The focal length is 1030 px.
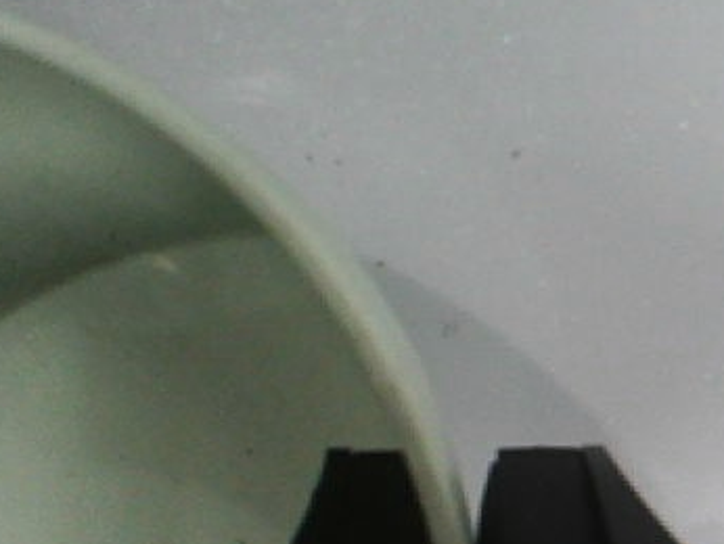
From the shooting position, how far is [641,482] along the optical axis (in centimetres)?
16.8

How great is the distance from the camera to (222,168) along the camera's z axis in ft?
0.514

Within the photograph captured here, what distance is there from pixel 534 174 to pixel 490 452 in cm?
4.7

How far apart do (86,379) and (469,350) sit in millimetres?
61

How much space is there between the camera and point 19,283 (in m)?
0.165

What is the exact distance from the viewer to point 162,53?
0.589 ft

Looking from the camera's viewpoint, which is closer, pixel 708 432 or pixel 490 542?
pixel 490 542

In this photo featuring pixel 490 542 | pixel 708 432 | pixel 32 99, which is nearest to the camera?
pixel 490 542

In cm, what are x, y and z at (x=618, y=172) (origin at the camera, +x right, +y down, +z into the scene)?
(4.2, -1.6, 16.4)

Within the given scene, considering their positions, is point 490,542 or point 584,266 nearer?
point 490,542

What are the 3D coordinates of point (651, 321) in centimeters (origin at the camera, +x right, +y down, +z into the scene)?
(4.7, 0.8, 16.5)

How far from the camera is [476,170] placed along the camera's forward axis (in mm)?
169

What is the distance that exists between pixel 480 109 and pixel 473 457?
0.058 m

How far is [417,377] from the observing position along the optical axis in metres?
0.161

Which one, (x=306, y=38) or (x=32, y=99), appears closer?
(x=32, y=99)

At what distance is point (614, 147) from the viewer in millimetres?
164

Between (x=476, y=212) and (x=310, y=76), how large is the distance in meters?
0.036

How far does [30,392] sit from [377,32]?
0.080 meters

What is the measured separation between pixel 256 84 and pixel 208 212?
3.0cm

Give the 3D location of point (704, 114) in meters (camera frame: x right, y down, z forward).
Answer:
(0.055, -0.025, 0.160)

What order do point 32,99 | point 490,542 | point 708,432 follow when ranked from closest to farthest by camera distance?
1. point 490,542
2. point 32,99
3. point 708,432

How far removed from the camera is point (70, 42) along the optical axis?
17.4 centimetres

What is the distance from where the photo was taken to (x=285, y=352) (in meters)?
0.159
